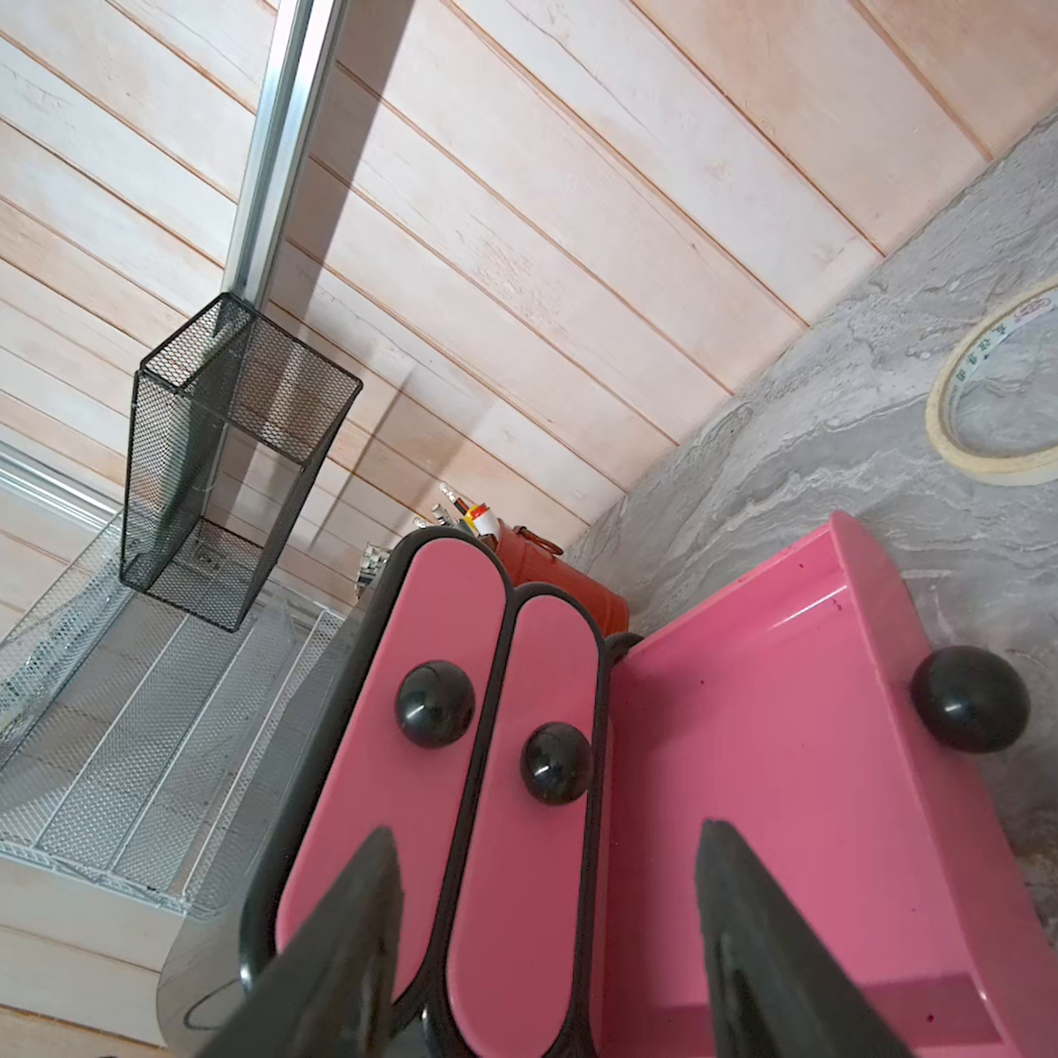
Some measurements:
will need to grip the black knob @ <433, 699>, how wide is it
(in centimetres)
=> 2.9
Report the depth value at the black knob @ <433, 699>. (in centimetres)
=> 22.0
